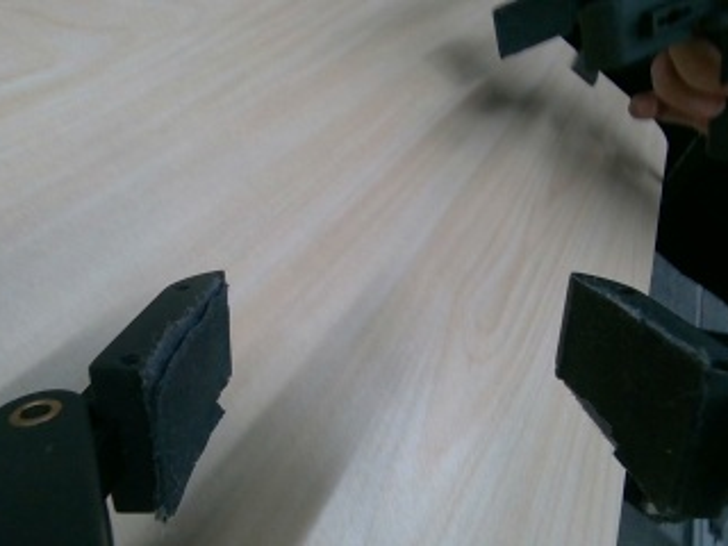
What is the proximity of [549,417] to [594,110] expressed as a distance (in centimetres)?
24.7

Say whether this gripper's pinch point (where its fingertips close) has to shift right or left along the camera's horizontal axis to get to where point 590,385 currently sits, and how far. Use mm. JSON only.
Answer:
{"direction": "right", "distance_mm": 33}

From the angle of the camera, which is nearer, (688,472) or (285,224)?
(688,472)

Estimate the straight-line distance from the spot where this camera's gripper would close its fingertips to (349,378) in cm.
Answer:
3.7

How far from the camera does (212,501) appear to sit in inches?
4.27

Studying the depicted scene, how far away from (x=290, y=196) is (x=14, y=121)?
0.262 feet

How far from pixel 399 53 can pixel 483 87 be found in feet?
0.179

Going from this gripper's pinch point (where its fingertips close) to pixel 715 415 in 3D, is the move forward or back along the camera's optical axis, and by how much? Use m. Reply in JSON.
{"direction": "back", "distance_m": 0.047}

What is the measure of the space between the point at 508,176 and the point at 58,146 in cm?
18.7

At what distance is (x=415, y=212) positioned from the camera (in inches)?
7.57

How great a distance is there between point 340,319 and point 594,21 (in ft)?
0.464

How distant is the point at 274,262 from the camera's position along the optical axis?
14.9cm

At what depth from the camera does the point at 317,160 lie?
7.13 inches

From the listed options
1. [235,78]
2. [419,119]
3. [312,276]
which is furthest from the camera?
[419,119]

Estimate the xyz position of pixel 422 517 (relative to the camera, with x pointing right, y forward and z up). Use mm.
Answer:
(15, 130, -64)

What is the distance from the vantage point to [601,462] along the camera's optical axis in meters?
0.171

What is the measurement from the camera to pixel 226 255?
0.142m

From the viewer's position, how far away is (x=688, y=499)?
71 mm

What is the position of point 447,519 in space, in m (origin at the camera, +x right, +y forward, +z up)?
(0.022, 0.133, -0.066)

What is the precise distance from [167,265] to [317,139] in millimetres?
81

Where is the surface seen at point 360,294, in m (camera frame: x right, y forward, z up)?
(-0.001, 0.158, -0.007)

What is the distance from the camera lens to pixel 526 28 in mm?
243

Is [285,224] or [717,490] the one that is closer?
[717,490]

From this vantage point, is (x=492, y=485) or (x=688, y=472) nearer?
(x=688, y=472)

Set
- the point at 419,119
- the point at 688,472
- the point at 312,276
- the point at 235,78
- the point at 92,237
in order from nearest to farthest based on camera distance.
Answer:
the point at 688,472, the point at 92,237, the point at 312,276, the point at 235,78, the point at 419,119

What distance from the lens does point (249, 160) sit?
0.165 m

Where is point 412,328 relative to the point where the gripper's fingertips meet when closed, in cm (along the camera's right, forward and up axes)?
(0.9, 4.8, -1.1)
